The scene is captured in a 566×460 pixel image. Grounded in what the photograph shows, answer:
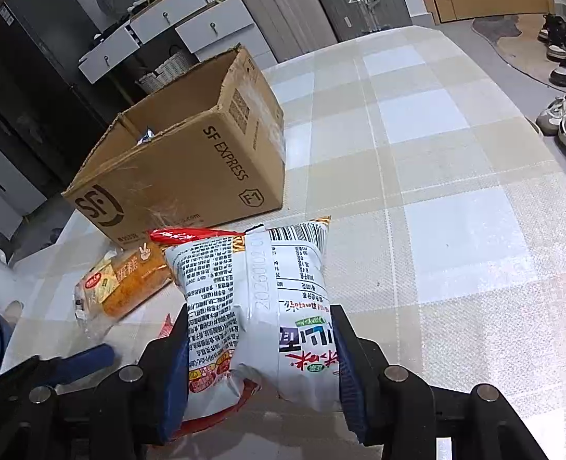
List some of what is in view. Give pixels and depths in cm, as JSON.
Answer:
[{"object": "white noodle bag", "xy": [258, 307], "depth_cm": 11.1}]

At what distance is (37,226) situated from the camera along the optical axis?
7.698 ft

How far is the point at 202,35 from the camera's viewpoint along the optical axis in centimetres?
137.1

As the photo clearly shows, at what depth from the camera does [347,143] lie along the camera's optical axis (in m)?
0.30

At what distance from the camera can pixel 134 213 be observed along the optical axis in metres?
0.29

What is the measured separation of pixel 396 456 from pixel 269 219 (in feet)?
0.79

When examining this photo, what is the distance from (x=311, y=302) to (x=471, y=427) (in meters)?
0.07

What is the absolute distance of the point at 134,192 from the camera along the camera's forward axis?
0.892 feet

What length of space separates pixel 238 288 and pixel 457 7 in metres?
2.24

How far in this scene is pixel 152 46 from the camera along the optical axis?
1.52m

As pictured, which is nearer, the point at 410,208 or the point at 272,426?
the point at 272,426

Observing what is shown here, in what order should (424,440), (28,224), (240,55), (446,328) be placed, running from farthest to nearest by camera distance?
(28,224), (240,55), (446,328), (424,440)

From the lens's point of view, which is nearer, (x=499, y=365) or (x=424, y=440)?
(x=424, y=440)

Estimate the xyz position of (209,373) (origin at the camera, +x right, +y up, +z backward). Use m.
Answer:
(-0.024, -0.049, -0.099)

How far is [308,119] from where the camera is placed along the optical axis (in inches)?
14.37

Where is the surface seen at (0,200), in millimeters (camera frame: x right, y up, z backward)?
(-3039, 338, -2431)

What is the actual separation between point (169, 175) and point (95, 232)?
27.1 centimetres

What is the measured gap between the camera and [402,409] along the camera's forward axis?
63 mm
